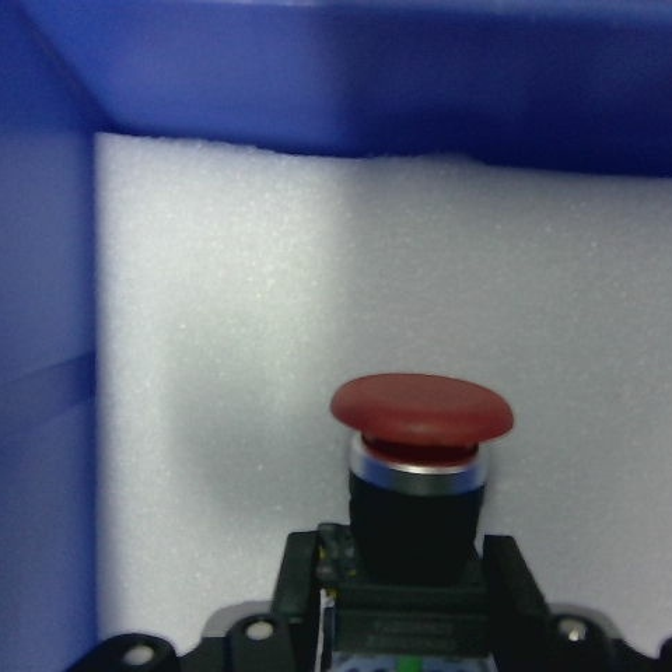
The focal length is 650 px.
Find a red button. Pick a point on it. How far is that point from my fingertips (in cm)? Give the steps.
Where the fingertips would meet: at (409, 571), depth ~ 16.0 cm
Red button: at (413, 409), depth ~ 13.3 cm
Ahead = object depth - fingertip depth = 13.3 - 16.0 = -2.7 cm
Right of the fingertips ~ -0.1 cm
Down from the fingertips ~ -4.3 cm
Distance = sqrt(ahead**2 + right**2 + down**2) = sqrt((-2.7)**2 + (-0.1)**2 + (-4.3)**2) = 5.1 cm
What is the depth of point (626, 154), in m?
0.152
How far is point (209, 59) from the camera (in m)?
0.130
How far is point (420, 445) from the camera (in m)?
0.131
